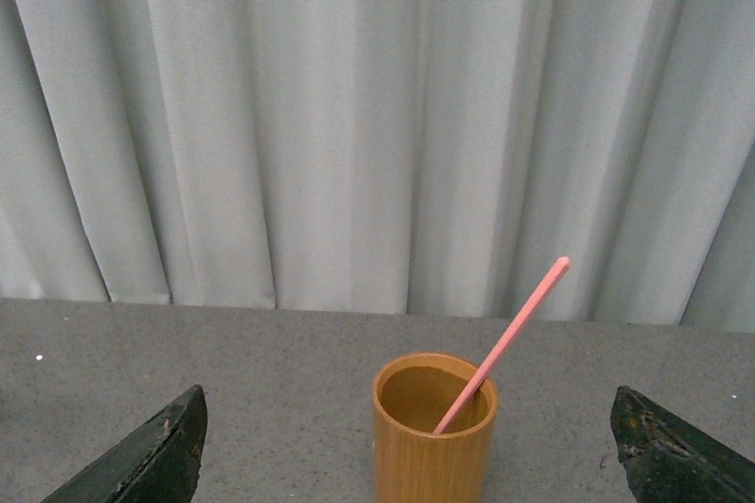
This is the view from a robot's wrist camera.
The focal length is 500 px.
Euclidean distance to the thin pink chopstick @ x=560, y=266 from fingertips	0.227 m.
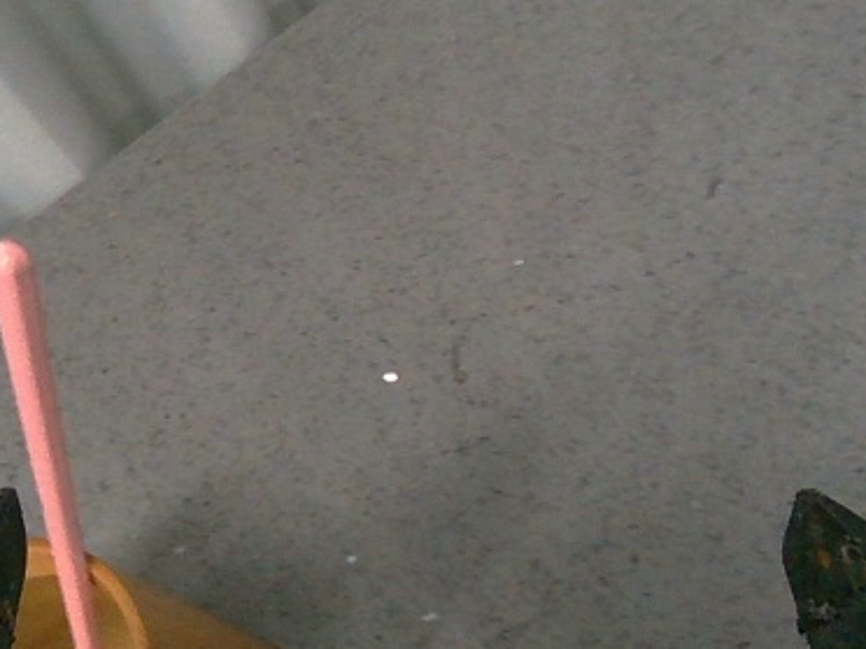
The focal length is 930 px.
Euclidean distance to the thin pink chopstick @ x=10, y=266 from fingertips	0.099 m.
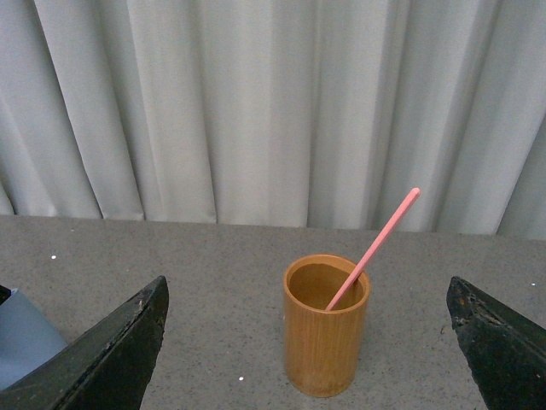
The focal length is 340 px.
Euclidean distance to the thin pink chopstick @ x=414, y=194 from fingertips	0.226 m.
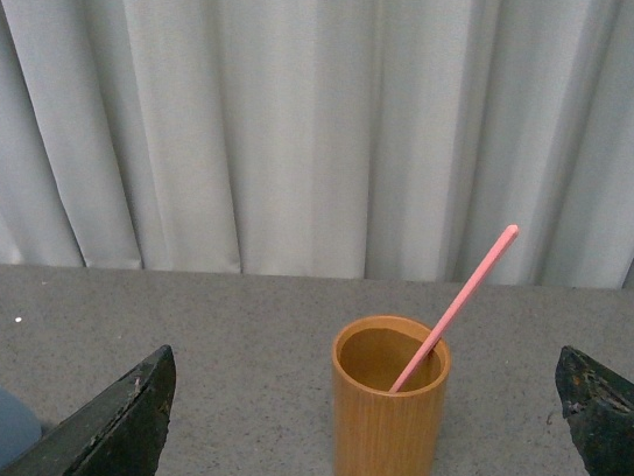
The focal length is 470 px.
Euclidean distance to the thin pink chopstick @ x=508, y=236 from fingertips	0.226 m.
